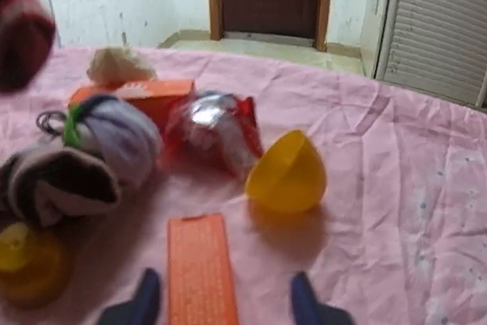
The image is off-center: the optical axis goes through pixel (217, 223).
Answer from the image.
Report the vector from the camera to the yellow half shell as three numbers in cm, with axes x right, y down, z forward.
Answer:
(2.9, -1.0, 15.4)
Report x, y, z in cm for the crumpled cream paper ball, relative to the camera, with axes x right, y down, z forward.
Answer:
(-7.8, -10.3, 22.5)
